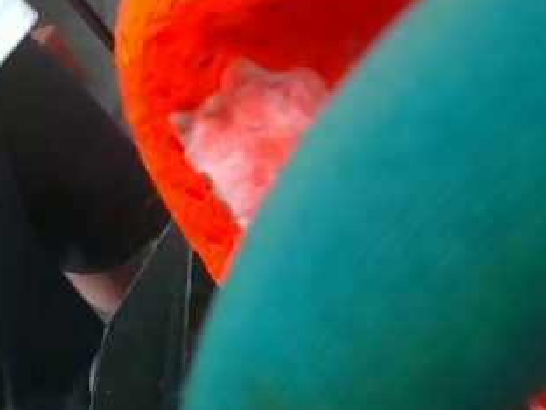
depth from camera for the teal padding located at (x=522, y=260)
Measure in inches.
2.1 inches.
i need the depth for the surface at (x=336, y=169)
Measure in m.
0.057 metres.
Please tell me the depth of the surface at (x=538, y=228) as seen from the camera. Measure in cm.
5.3 centimetres.
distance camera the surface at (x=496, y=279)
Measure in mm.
54 millimetres.
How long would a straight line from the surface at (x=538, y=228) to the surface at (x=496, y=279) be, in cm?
0.5 centimetres.
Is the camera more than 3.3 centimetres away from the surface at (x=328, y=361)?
Yes.
